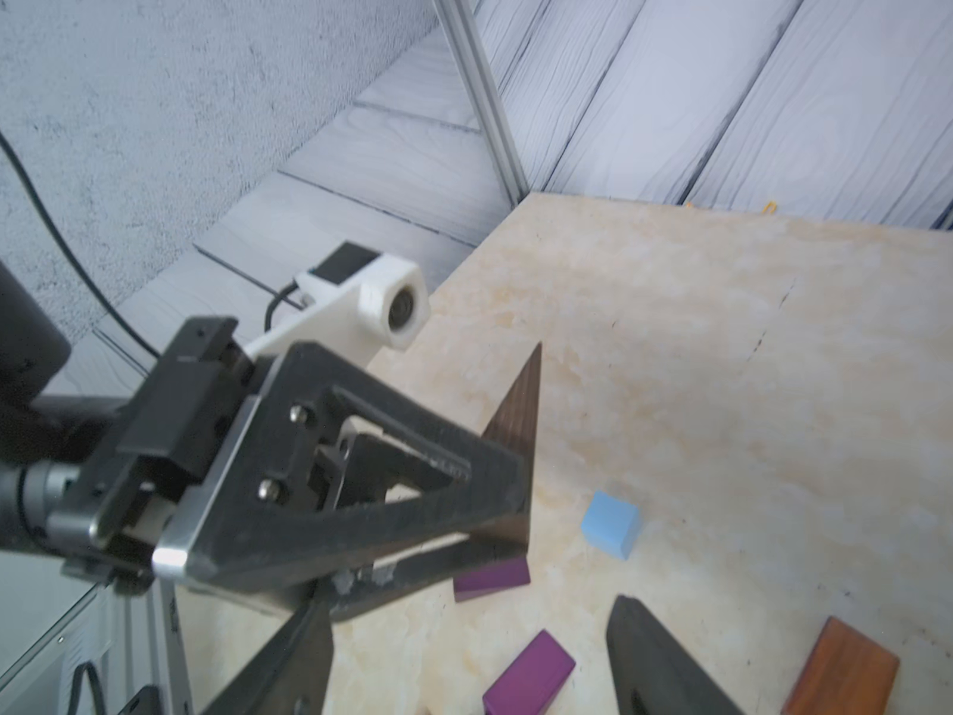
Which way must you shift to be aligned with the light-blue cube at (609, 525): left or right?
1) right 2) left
1
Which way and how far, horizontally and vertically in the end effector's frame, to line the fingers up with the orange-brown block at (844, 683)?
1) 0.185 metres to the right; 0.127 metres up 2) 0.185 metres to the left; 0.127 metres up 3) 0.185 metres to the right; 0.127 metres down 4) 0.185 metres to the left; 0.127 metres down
3
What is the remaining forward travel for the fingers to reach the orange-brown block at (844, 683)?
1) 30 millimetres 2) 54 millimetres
2
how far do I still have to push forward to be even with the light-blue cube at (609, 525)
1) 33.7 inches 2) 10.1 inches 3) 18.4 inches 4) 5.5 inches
4
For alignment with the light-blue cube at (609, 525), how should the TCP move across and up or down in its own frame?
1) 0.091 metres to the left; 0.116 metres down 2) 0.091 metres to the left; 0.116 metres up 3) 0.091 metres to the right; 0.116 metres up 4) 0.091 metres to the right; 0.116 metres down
4
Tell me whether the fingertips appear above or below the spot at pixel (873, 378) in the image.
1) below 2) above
1
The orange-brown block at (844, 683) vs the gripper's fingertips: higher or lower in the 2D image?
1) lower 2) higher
1
